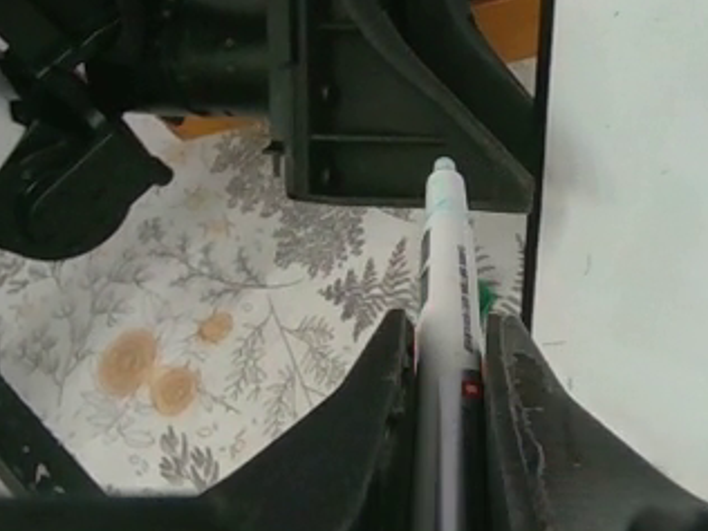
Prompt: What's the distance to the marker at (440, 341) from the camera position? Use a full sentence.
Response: The camera depth at the marker at (440, 341) is 14.1 centimeters.

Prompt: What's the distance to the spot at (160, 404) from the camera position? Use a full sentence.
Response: The camera depth at the spot at (160, 404) is 53.5 centimeters.

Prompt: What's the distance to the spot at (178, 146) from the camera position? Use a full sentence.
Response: The camera depth at the spot at (178, 146) is 62.9 centimeters.

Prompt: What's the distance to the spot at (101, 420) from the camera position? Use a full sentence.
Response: The camera depth at the spot at (101, 420) is 54.9 centimeters.

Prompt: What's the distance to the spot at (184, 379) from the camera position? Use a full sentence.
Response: The camera depth at the spot at (184, 379) is 53.6 centimeters.

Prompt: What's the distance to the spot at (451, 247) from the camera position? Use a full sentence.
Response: The camera depth at the spot at (451, 247) is 17.4 centimeters.

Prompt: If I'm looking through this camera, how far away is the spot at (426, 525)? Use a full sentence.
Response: From the lens, the spot at (426, 525) is about 10.1 centimeters away.

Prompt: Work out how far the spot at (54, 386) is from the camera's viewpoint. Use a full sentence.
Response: The distance from the camera to the spot at (54, 386) is 57.6 centimeters.

